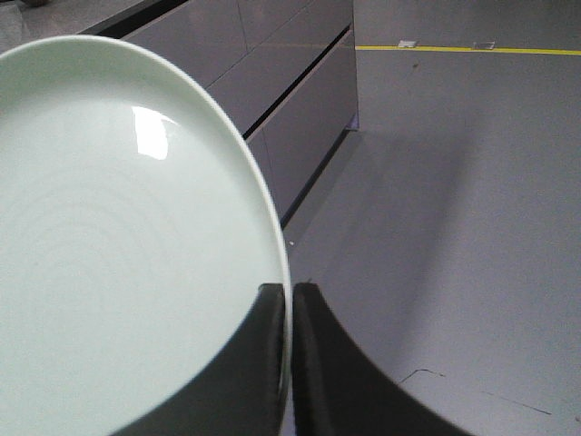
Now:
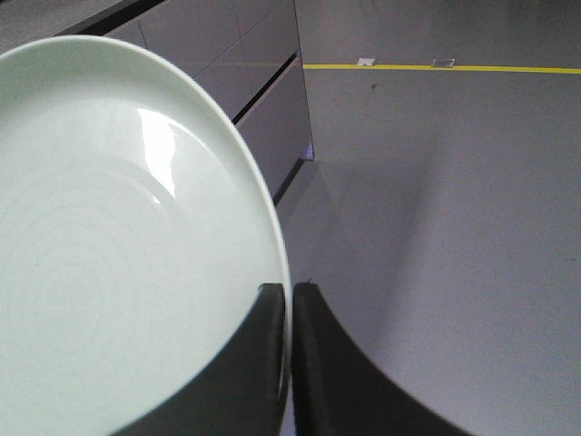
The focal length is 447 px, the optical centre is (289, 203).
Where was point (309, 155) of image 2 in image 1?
[354, 126]
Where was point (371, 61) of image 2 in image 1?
[412, 43]
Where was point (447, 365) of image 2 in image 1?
[484, 301]
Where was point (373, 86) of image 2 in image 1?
[415, 66]
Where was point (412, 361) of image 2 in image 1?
[452, 298]
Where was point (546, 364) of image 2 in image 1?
[576, 303]
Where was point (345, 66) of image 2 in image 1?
[387, 48]
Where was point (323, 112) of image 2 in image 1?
[366, 88]
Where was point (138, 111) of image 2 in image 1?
moved
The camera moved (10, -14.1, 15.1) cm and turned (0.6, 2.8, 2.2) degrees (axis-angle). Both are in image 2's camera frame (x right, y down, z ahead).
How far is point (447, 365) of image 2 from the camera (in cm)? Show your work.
Match in image 1: (484, 301)
Lens distortion: small
Without the rotation = (484, 301) rotated by (-0.6, -2.8, -2.2) degrees = (463, 297)
Parallax in y = 297 - 365 = -68 px
Pixels from centre = 297 - 203 = 94 px
Depth = (focal length × move down - pixels from centre × move ahead) / parallax = (447 × (-14.1) - 94 × 15.1) / (-68) = (-6302.7 - 1419.4) / (-68) = -7722.1 / (-68) = 113.6 cm
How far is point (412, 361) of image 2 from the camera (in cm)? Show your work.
Match in image 1: (452, 298)
Lens distortion: small
Without the rotation = (452, 298) rotated by (-0.6, -2.8, -2.2) degrees = (432, 295)
Parallax in y = 295 - 361 = -66 px
Pixels from centre = 295 - 203 = 92 px
Depth = (focal length × move down - pixels from centre × move ahead) / parallax = (447 × (-14.1) - 92 × 15.1) / (-66) = (-6302.7 - 1389.2) / (-66) = -7691.9 / (-66) = 116.5 cm
